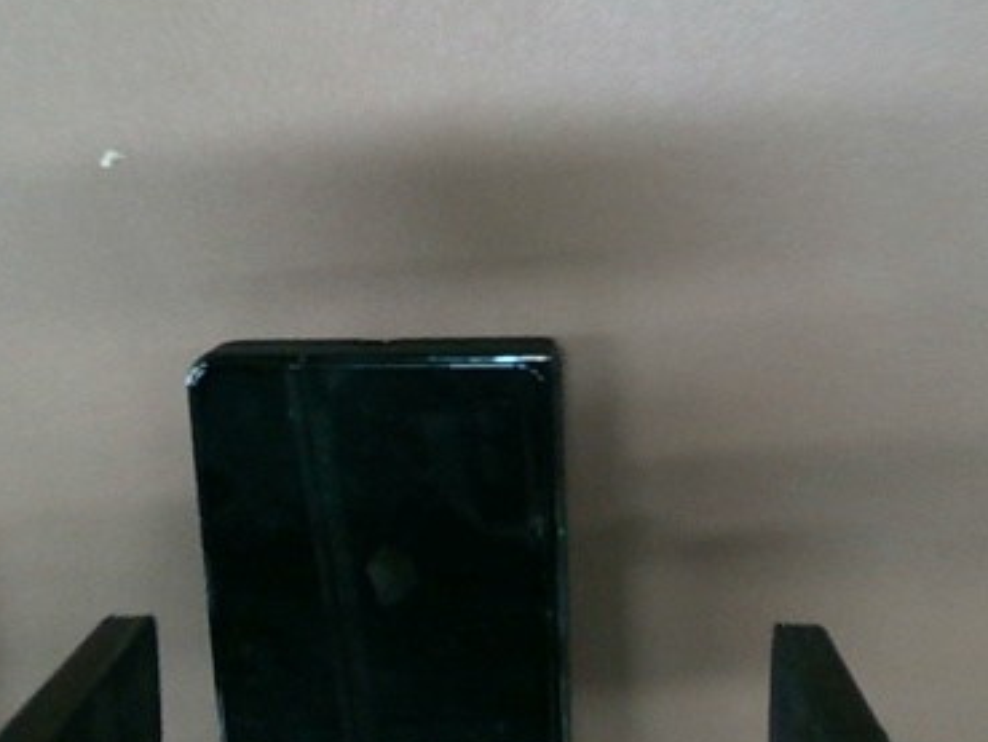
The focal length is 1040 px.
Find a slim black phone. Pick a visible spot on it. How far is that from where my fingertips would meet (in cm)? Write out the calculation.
Where the fingertips would meet: pixel (468, 645), depth ≈ 16.4 cm
Slim black phone: pixel (378, 480), depth ≈ 19.1 cm
Forward = object depth − fingertip depth = 19.1 − 16.4 = 2.7 cm
Right of the fingertips ≈ -1.8 cm
Down from the fingertips ≈ -2.0 cm
Straight-line distance = √(forward² + right² + down²) = √(2.7² + (-1.8)² + (-2.0)²) = 3.8 cm
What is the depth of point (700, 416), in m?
0.201
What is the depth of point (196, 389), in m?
0.192
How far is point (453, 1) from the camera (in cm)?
18.9
